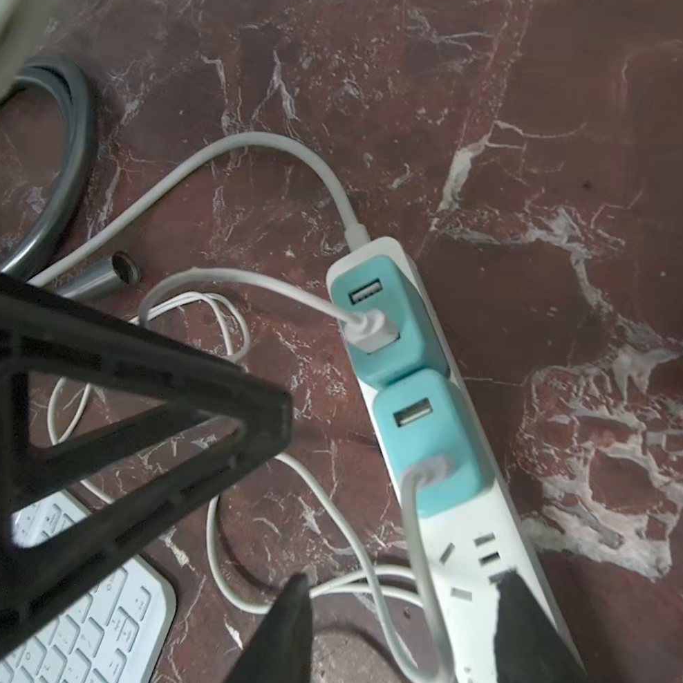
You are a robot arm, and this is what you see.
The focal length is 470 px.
- If the white power strip at (478, 546) and the white plug at (367, 330) swapped places, on which side of the white power strip at (478, 546) would the white plug at (367, 330) then be in the image, right or left?
A) left
B) right
- B) right
- Suppose the white power strip at (478, 546) and the white plug at (367, 330) swapped positions. From the camera's view, which side of the white plug at (367, 330) would the white power strip at (478, 546) sit on, right or left?
A) right
B) left
- B) left
